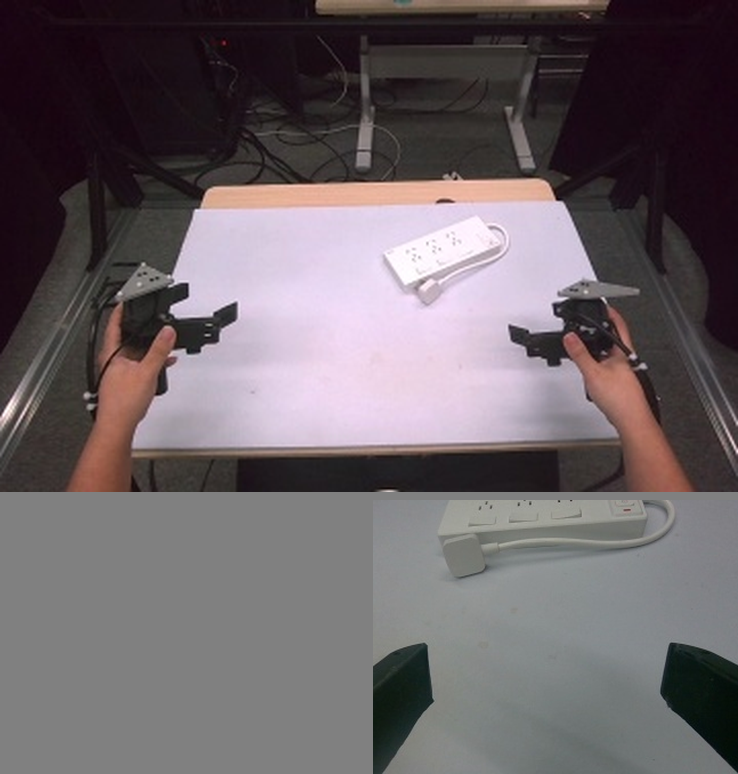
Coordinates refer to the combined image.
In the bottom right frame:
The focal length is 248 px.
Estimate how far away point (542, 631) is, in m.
0.205
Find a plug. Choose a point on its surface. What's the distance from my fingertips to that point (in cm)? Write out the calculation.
Where the fingertips would meet: pixel (541, 655), depth: about 11.2 cm
Plug: pixel (464, 555), depth: about 23.7 cm
Ahead = object depth - fingertip depth = 23.7 - 11.2 = 12.5 cm
Right of the fingertips: about -6.3 cm
Down from the fingertips: about -8.7 cm
Total distance = sqrt(ahead^2 + right^2 + down^2) = sqrt(12.5^2 + (-6.3)^2 + (-8.7)^2) = 16.5 cm
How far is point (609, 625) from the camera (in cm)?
20.0
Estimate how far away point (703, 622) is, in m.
0.191
